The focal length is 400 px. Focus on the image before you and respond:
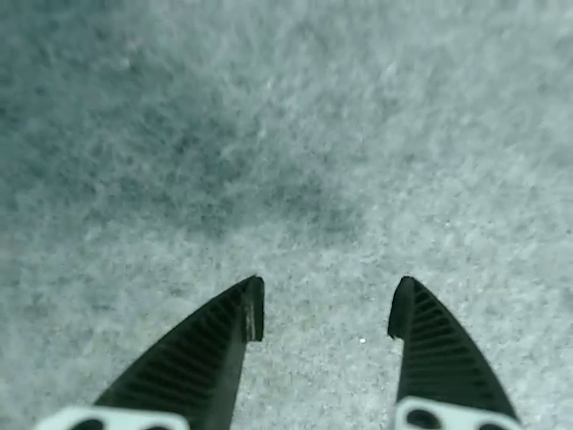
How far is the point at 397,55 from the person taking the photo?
0.128 m

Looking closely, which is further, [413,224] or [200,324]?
[413,224]

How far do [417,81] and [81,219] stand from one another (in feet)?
0.394

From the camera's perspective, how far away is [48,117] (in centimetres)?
12.7

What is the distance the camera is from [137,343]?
0.151m

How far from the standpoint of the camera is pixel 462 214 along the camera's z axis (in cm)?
14.2

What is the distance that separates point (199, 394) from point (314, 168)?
78mm

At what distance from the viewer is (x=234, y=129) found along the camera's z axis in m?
0.130

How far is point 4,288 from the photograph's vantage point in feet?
0.465

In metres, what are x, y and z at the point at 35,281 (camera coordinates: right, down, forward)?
(-0.092, 0.023, 0.142)

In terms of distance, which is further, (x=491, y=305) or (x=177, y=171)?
(x=491, y=305)

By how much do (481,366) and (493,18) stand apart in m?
0.105

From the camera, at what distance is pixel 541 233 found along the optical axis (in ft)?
0.483

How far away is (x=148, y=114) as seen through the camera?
0.128 meters

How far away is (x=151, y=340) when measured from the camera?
15.1 centimetres

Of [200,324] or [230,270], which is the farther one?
[230,270]

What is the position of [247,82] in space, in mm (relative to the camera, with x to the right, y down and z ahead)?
(-15, -41, 126)

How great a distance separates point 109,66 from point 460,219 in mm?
126

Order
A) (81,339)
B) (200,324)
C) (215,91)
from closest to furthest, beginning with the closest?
(200,324) < (215,91) < (81,339)

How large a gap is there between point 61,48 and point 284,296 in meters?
0.108

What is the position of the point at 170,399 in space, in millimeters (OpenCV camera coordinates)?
(-25, 36, 79)

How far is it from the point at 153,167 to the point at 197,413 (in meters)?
0.081

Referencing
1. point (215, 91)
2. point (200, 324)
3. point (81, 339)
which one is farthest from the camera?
point (81, 339)
